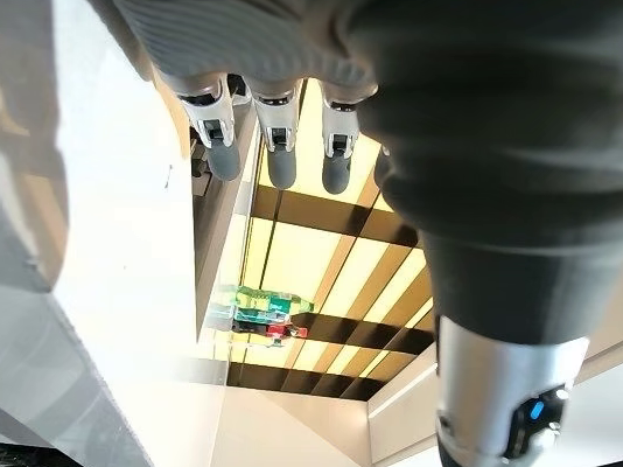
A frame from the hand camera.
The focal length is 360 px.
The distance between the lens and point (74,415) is 13 cm.
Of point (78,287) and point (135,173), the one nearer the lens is point (78,287).
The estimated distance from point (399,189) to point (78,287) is 9 cm.
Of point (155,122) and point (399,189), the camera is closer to point (399,189).
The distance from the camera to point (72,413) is 13 cm.
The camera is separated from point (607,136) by 5 cm.
